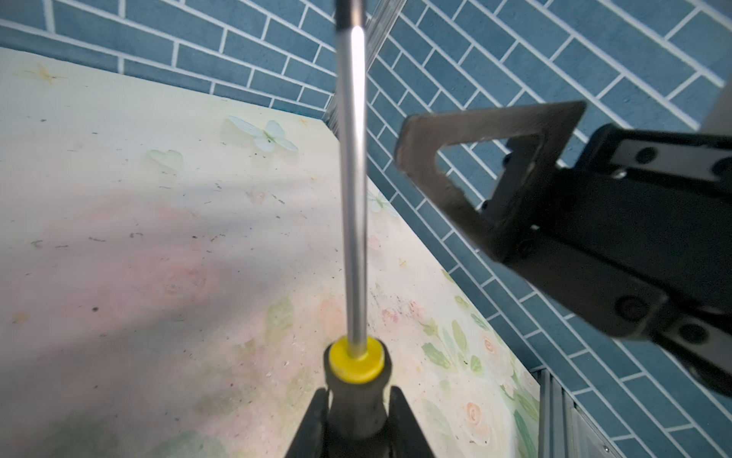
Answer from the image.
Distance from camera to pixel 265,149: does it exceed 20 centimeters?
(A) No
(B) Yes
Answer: B
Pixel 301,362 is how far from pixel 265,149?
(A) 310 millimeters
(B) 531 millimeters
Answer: A
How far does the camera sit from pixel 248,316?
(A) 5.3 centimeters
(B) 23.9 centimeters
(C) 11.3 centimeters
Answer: B
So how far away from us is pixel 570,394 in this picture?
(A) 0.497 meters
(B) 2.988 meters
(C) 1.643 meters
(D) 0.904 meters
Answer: A
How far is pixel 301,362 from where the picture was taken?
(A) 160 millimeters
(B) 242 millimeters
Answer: B
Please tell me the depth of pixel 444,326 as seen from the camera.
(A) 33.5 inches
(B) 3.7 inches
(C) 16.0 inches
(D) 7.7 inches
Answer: C
